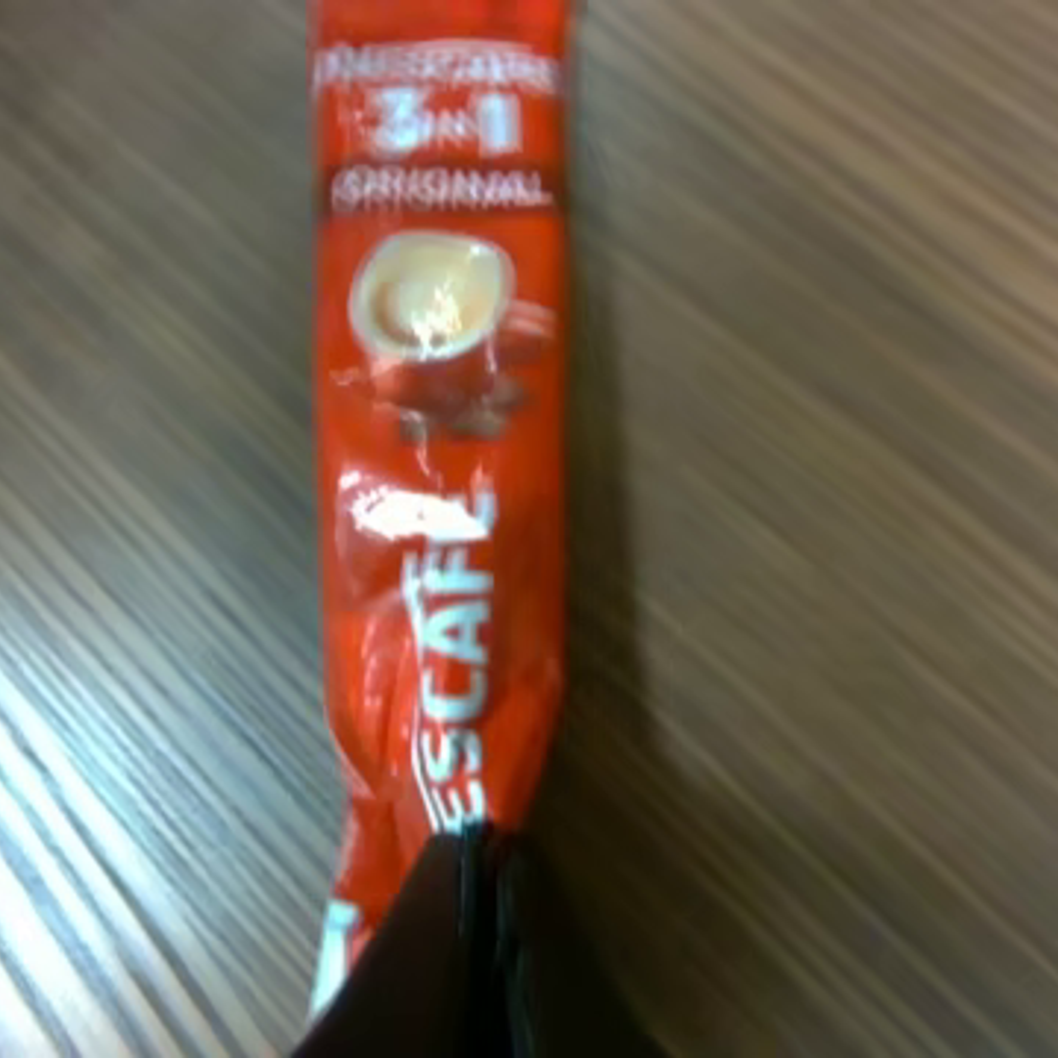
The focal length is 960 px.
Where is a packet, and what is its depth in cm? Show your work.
Location: (439, 72)
Opposite edges: (321, 506), (562, 506)
Apparent size = 562 - 321 = 241 px
True size ~ 2.8 cm
Depth = focal length * true size / apparent size = 960 * 2.8 / 241 = 11.2 cm
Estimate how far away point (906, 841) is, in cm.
10.2
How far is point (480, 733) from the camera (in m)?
0.102
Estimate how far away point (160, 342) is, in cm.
13.5
